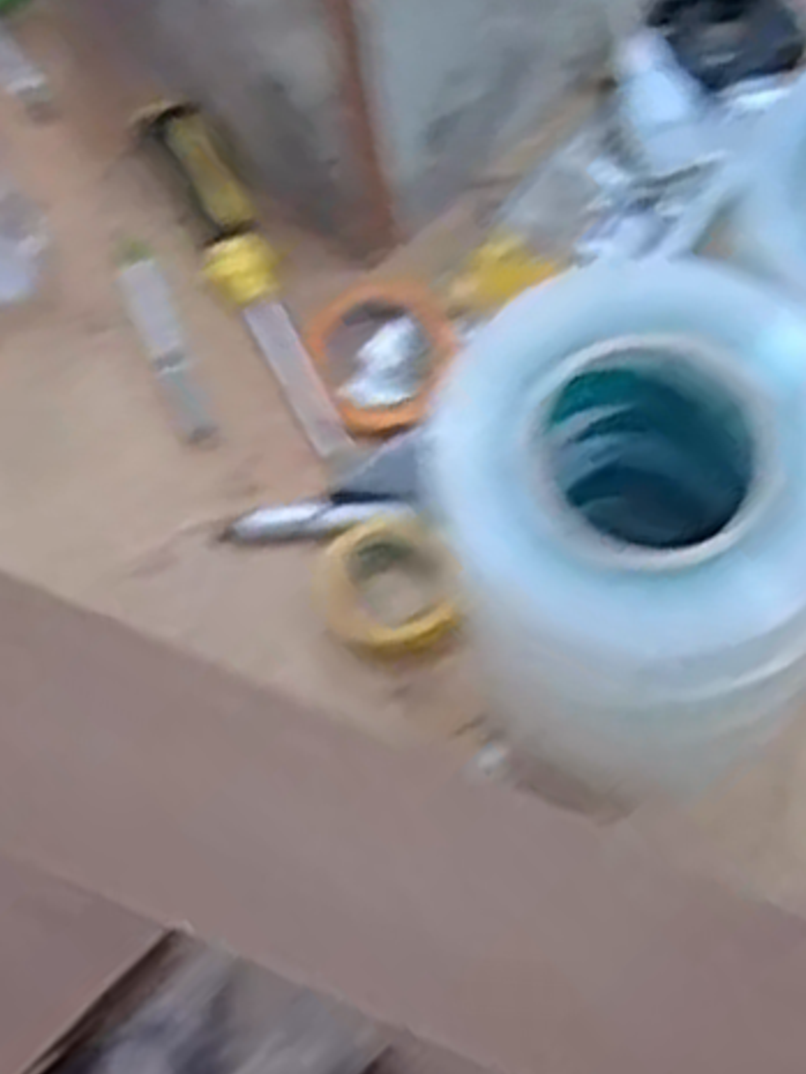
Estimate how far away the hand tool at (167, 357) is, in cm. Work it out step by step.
Edges: (128, 242), (197, 446)
True span parallel to the image plane ~ 9.9 cm
Span in pixels = sqrt((197 - 128)**2 + (446 - 242)**2) = 215 px
Focal length ~ 1810 px
Distance from the camera = focal length * true span / span in pixels = 1810 * 9.9 / 215 = 83.3 cm
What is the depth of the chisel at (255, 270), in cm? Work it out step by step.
Edges: (159, 106), (345, 474)
True span parallel to the image plane ~ 19.0 cm
Span in pixels = sqrt((345 - 159)**2 + (474 - 106)**2) = 412 px
Distance from the camera = focal length * true span / span in pixels = 1810 * 19.0 / 412 = 83.5 cm
